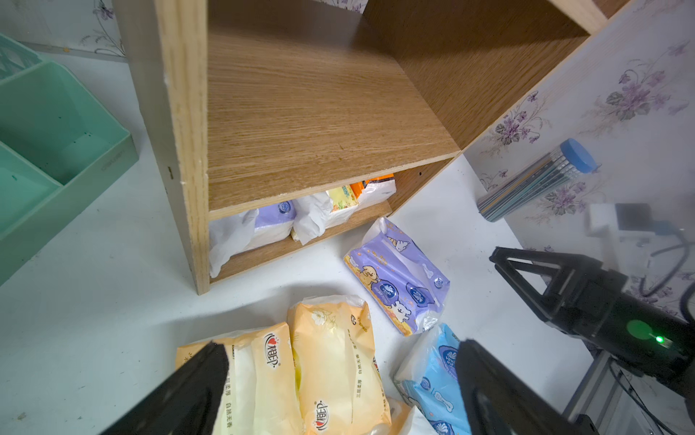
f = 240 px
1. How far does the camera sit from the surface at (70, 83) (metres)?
about 0.244m
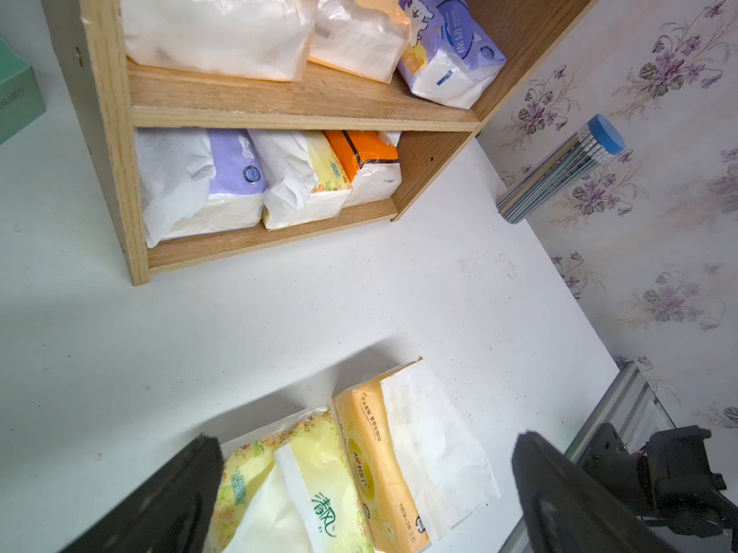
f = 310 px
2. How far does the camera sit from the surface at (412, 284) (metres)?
about 0.426m
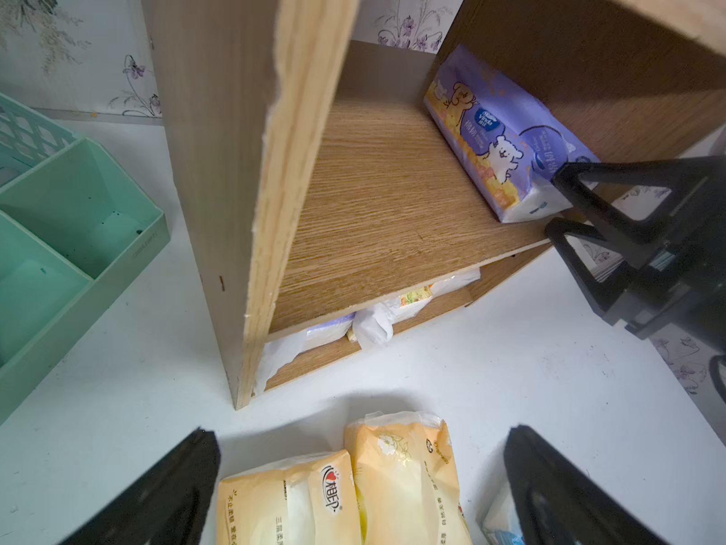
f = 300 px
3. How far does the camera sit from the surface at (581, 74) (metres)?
about 0.261m
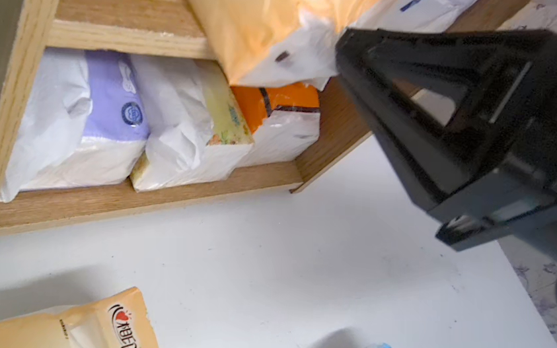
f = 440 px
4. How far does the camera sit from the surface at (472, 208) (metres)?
about 0.194m
